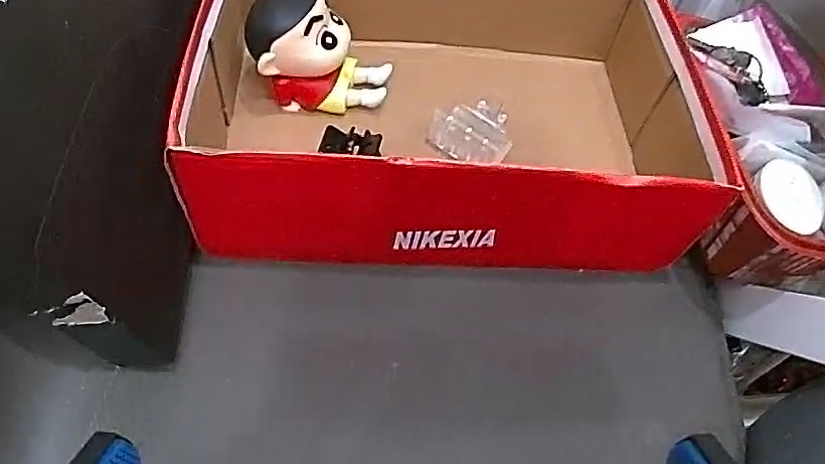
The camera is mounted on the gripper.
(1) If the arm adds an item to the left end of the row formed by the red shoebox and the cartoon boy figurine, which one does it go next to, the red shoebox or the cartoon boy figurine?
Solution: the cartoon boy figurine
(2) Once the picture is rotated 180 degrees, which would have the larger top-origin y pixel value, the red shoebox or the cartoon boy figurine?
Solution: the cartoon boy figurine
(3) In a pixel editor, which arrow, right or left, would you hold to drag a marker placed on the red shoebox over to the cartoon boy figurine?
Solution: left
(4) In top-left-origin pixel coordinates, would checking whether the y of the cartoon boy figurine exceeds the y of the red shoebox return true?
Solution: no
